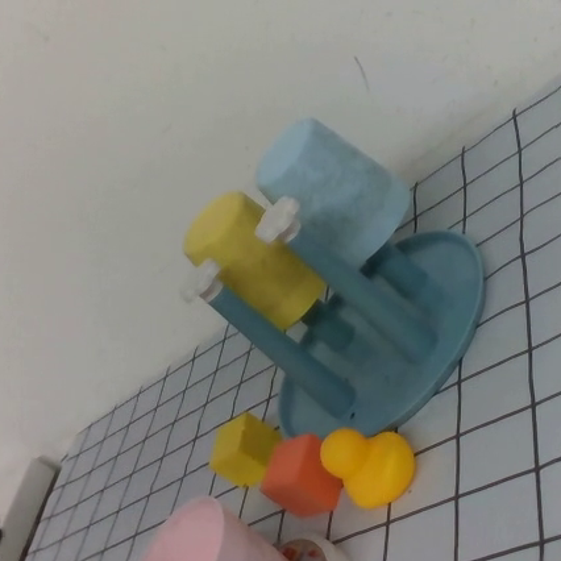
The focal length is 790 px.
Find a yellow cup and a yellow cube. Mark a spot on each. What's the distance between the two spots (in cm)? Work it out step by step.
Yellow cup: pixel (261, 273), depth: about 53.8 cm
Yellow cube: pixel (244, 447), depth: about 56.3 cm
Offset across the image: about 12.3 cm
Depth offset = 56.3 - 53.8 = 2.5 cm
Total distance = sqrt(offset across the image^2 + depth offset^2) = sqrt(12.3^2 + 2.5^2) = 12.6 cm
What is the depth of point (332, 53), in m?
0.561
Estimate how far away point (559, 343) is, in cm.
40.2
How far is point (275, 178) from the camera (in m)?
0.469
